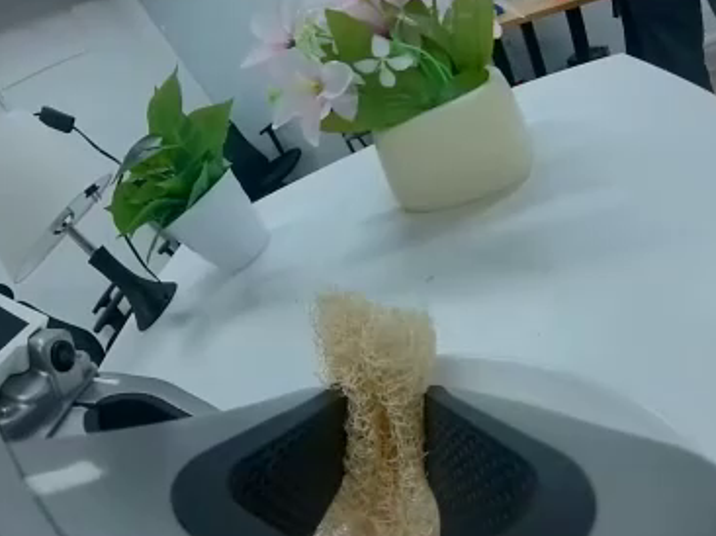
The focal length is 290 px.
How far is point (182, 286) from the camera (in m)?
0.403
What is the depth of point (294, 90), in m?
0.168
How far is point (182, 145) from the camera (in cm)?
27.2
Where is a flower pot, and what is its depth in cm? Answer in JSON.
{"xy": [468, 149], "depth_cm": 19.6}
